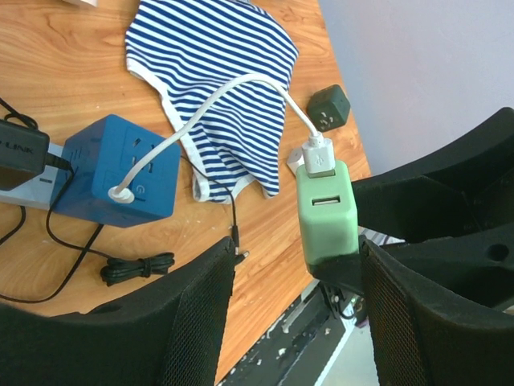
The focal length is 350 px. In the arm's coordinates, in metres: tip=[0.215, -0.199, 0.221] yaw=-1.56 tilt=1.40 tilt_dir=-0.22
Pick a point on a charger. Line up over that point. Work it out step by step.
Charger: pixel (0, 149)
Where the gripper would land: (78, 281)
Gap right in the picture ≈ -0.085 m
Gap up in the picture ≈ 0.049 m
Picture right, in the arm's axes = (cos(yaw), sin(yaw)) = (cos(-1.56), sin(-1.56)) = (0.011, -1.000)
Picture up, in the arm's axes = (-sin(yaw), cos(yaw)) = (1.000, 0.011)
Move = gap right · picture right + gap up · picture up = -0.085 · (0.011, -1.000) + 0.049 · (1.000, 0.011) = (0.048, 0.086) m
Goal = tip + move = (0.215, -0.199) + (0.048, 0.086) = (0.263, -0.113) m
Distance to move = √(0.048² + 0.086²) = 0.098 m
Lined up before moving (within 0.02 m)? 0.098 ≥ 0.02, so no
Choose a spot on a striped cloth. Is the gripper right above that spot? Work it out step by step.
Striped cloth: pixel (201, 42)
Where the gripper would land: (78, 281)
Gap right in the picture ≈ 0.052 m
Gap up in the picture ≈ 0.280 m
Picture right, in the arm's axes = (cos(yaw), sin(yaw)) = (cos(-1.56), sin(-1.56)) = (0.011, -1.000)
Picture up, in the arm's axes = (-sin(yaw), cos(yaw)) = (1.000, 0.011)
Move = gap right · picture right + gap up · picture up = 0.052 · (0.011, -1.000) + 0.280 · (1.000, 0.011) = (0.281, -0.049) m
Goal = tip + move = (0.215, -0.199) + (0.281, -0.049) = (0.496, -0.248) m
Distance to move = √(0.281² + (-0.049)²) = 0.285 m
Lined up (within 0.02 m)? 0.285 ≥ 0.02, so no
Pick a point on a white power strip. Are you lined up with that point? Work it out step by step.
White power strip: pixel (30, 195)
Where the gripper would land: (78, 281)
Gap right in the picture ≈ -0.056 m
Gap up in the picture ≈ 0.047 m
Picture right, in the arm's axes = (cos(yaw), sin(yaw)) = (cos(-1.56), sin(-1.56)) = (0.011, -1.000)
Picture up, in the arm's axes = (-sin(yaw), cos(yaw)) = (1.000, 0.011)
Move = gap right · picture right + gap up · picture up = -0.056 · (0.011, -1.000) + 0.047 · (1.000, 0.011) = (0.046, 0.057) m
Goal = tip + move = (0.215, -0.199) + (0.046, 0.057) = (0.261, -0.142) m
Distance to move = √(0.046² + 0.057²) = 0.073 m
Lined up (within 0.02 m)? 0.073 ≥ 0.02, so no
